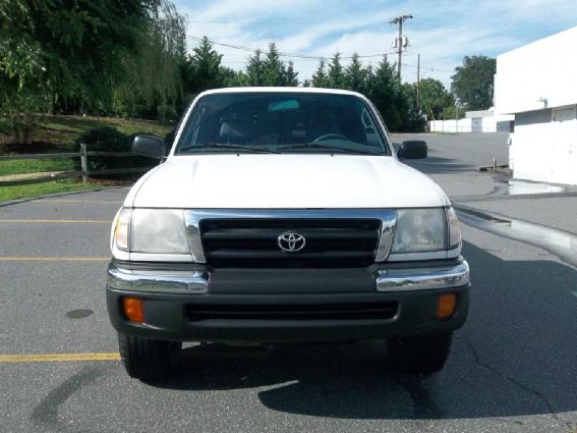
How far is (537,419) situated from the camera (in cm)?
332

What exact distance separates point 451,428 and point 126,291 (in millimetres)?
1881

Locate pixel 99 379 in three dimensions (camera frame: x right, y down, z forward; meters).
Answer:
(-1.21, 1.04, 3.87)

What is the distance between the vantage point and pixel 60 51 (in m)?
17.9

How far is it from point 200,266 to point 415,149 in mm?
2988

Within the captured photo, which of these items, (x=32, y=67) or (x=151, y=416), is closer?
(x=151, y=416)

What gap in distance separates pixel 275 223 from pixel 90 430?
4.82 ft

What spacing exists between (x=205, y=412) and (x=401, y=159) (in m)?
3.05

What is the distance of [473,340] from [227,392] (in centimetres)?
201

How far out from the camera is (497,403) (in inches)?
138

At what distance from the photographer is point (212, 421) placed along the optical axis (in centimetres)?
331

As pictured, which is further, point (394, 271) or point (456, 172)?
point (456, 172)

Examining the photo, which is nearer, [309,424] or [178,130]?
[309,424]

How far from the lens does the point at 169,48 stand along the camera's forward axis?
28.4 m

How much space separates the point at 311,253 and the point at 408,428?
3.51ft

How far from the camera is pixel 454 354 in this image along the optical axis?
431 cm

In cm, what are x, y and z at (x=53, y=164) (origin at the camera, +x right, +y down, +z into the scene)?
(-840, -185, 2172)

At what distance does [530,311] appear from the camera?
5.35 m

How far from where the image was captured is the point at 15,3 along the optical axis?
53.5 ft

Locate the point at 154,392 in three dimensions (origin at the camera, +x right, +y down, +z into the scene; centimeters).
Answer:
(-81, 107, 367)

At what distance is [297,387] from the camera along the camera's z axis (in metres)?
3.77

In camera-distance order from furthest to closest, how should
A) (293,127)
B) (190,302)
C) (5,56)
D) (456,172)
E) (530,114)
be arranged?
1. (456,172)
2. (530,114)
3. (5,56)
4. (293,127)
5. (190,302)

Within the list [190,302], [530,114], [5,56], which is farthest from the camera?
[530,114]
